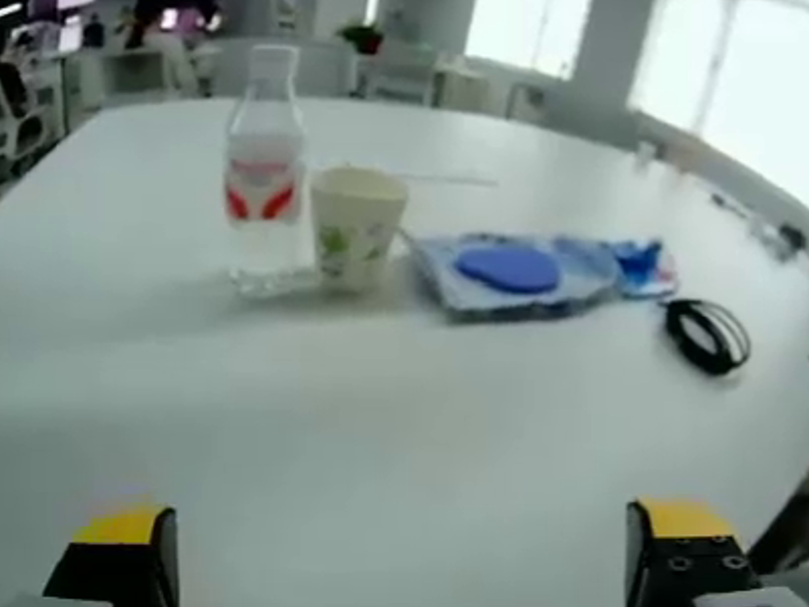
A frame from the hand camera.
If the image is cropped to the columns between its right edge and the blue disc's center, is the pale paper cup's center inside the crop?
no

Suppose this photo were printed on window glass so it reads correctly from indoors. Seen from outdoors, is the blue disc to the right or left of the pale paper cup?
left

